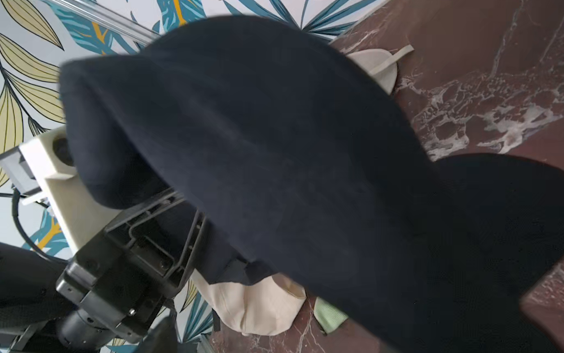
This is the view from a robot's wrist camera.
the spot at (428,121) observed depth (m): 0.358
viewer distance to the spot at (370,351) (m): 0.346
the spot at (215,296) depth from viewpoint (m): 0.481
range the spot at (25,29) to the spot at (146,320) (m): 0.812
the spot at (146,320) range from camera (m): 0.189
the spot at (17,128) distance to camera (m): 0.626
